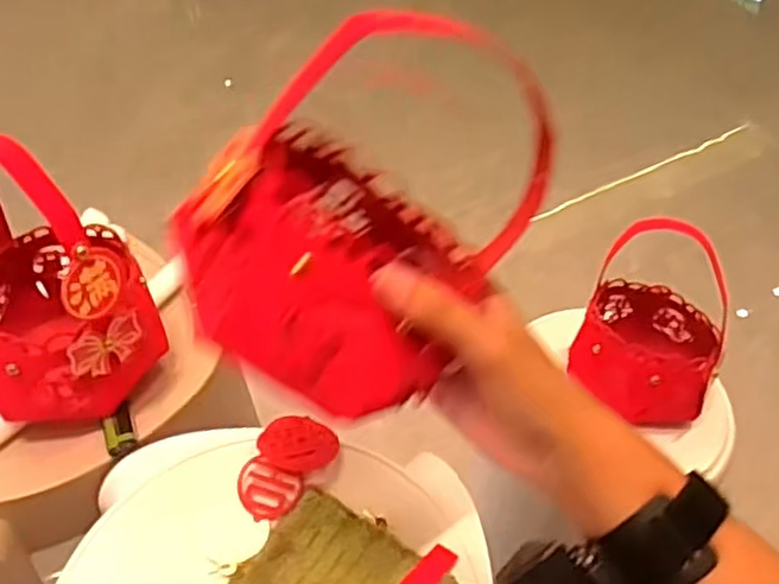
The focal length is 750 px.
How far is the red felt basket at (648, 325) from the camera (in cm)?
64.2
